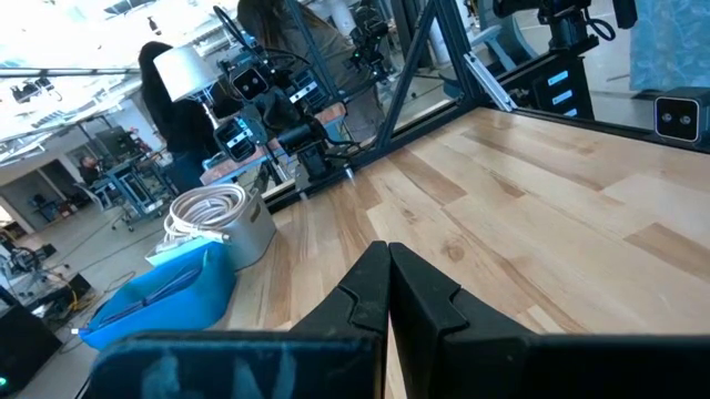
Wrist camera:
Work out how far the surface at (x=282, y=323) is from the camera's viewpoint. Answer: 0.42 m
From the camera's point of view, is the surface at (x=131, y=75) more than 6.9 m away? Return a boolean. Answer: false
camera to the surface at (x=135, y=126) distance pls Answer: 4.17 m
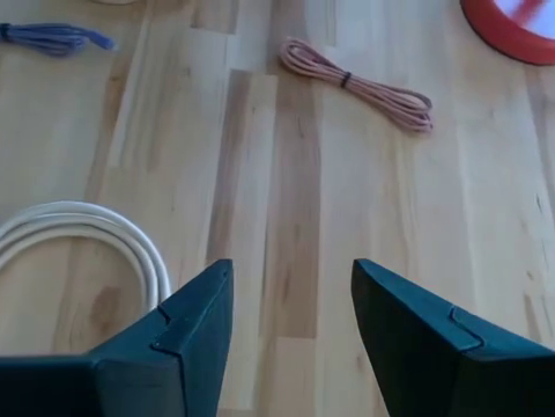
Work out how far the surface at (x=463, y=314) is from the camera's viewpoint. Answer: 0.07 m
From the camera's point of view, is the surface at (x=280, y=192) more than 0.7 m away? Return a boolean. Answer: false
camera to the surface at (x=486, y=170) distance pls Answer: 0.36 m
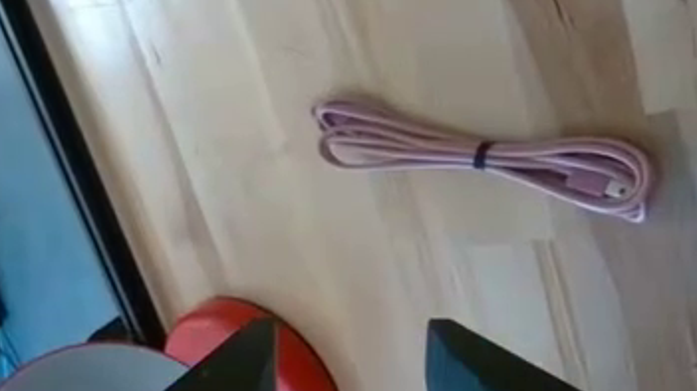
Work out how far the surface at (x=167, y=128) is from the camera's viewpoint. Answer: 0.41 m
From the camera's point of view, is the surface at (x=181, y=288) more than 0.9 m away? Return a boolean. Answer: false
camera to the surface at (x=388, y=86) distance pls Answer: 0.32 m
